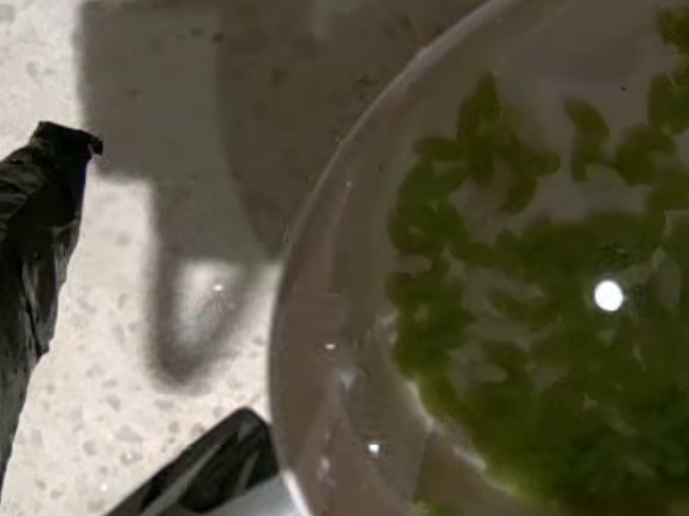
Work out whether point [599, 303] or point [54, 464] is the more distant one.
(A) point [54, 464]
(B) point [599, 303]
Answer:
(A)
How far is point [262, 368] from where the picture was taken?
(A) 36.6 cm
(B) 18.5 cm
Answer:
(B)
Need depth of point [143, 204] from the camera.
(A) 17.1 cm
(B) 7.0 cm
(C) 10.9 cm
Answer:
(A)
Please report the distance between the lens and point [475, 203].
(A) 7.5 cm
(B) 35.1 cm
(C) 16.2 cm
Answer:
(C)
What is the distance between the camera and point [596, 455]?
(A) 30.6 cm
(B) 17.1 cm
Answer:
(B)
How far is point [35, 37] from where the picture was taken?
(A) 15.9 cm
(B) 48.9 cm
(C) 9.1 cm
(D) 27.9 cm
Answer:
(A)
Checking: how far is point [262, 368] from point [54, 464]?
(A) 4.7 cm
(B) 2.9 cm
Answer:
(A)
